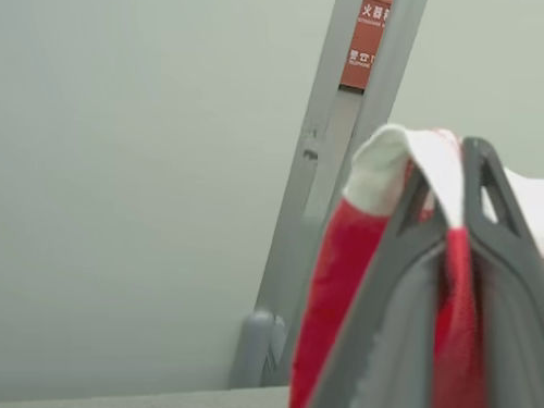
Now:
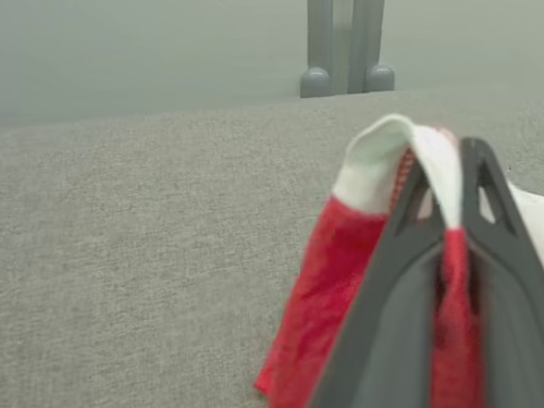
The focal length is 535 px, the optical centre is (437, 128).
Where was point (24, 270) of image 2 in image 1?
out of view
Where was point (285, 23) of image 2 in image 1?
[250, 268]
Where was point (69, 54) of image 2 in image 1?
[30, 281]
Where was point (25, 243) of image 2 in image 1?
out of view
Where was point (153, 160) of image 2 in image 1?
out of view
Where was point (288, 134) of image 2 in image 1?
out of view
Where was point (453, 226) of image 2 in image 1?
on the gripper
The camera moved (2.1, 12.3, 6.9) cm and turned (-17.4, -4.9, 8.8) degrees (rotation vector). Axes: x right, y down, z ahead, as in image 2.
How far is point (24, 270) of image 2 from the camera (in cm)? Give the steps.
In image 1: out of view, so can't triangulate
Depth ≈ 23.3 cm
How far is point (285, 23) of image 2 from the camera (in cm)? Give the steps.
In image 1: (250, 268)
Lens distortion: small
With the camera's turn undone = (250, 268) rotated by (17.4, 4.9, -8.8) degrees = (316, 123)
Parallax in y = 123 - 23 = 100 px
Pixels from centre = 123 - 128 = -5 px
Depth = (focal length * move down - pixels from centre * move ahead) / parallax = (535 * 12.3 - (-5) * 6.9) / 100 = (6580.5 - (-34.5)) / 100 = 6615 / 100 = 66.2 cm
